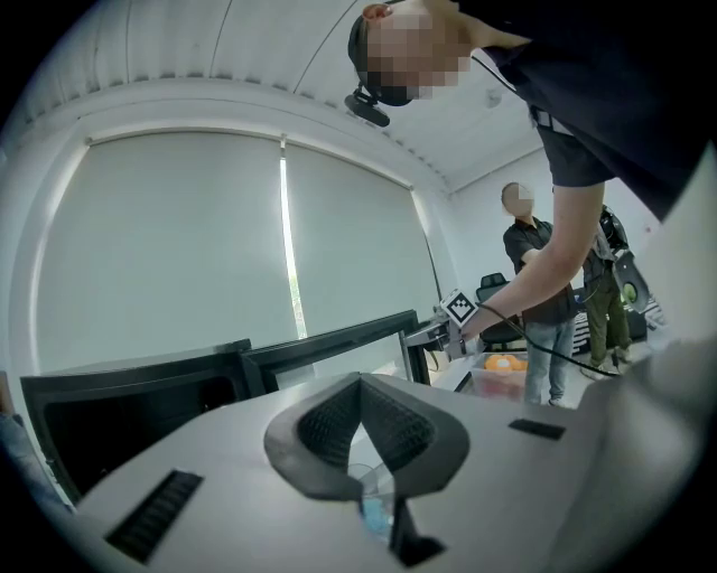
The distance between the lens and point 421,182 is 214.9 centimeters.
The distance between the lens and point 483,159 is 199.6 centimeters.
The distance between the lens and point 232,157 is 84.2 centimeters.
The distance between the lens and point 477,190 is 233.9 centimeters.
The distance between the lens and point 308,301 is 102.2 centimeters.
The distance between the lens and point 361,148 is 150.1 centimeters.
